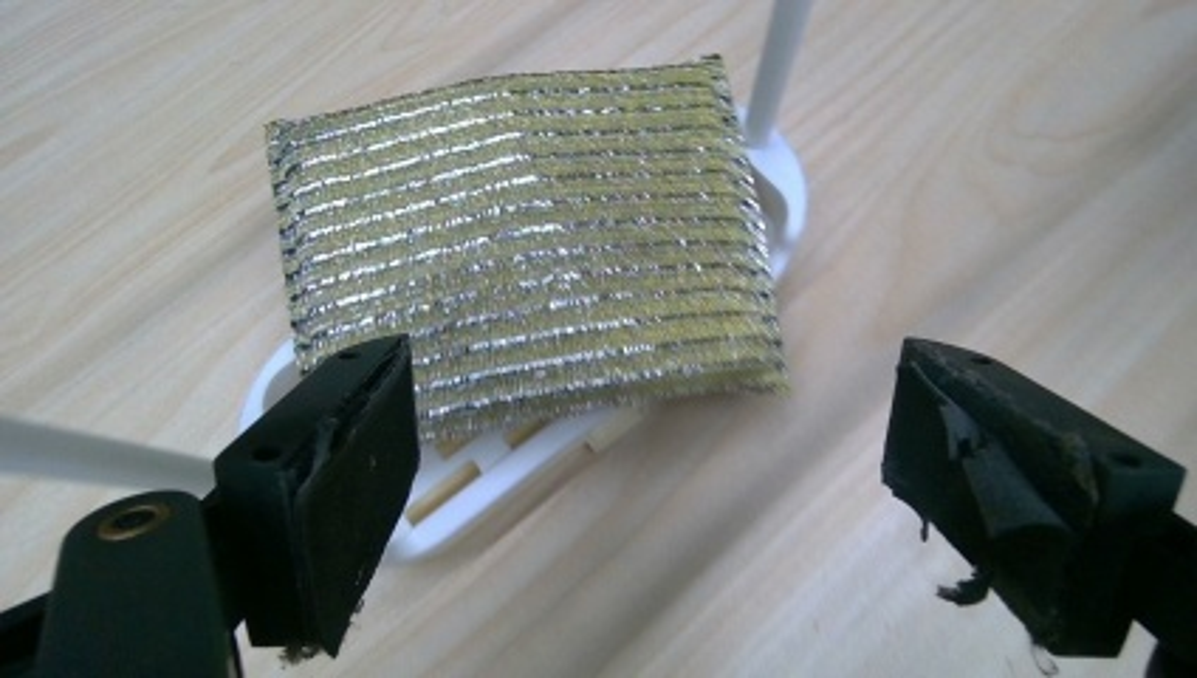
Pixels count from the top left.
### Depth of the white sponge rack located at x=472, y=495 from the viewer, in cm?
~15.5cm

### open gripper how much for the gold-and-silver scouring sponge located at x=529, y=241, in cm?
~11.7cm

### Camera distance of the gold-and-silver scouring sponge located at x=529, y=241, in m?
~0.146m

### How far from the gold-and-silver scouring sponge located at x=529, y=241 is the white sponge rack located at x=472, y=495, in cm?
~6.5cm

